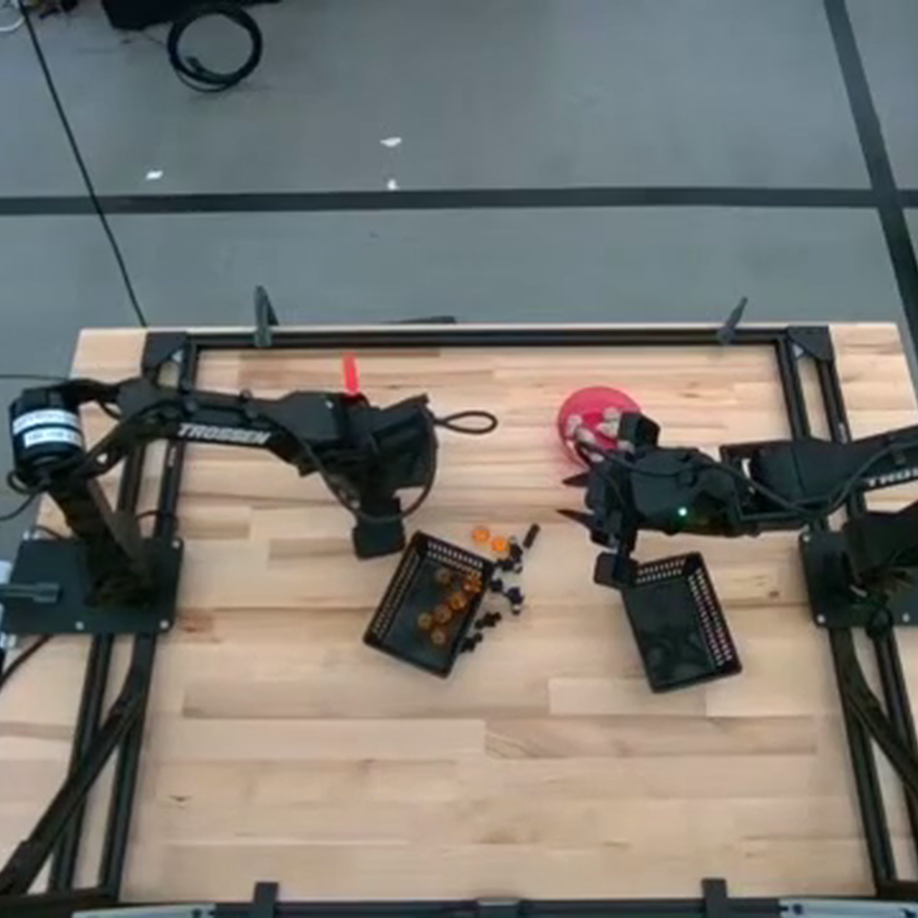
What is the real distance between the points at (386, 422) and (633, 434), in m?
0.261
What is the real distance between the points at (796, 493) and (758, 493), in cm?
3.5
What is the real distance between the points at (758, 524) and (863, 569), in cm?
27.0
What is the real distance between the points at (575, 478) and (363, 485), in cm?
24.2
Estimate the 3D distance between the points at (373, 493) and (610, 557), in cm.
30.4
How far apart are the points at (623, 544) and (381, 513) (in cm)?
31.1
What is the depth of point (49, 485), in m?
0.698
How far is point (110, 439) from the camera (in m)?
0.690
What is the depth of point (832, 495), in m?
0.702
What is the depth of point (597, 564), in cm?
81.4
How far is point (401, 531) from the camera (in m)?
0.964
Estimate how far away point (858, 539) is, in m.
0.915
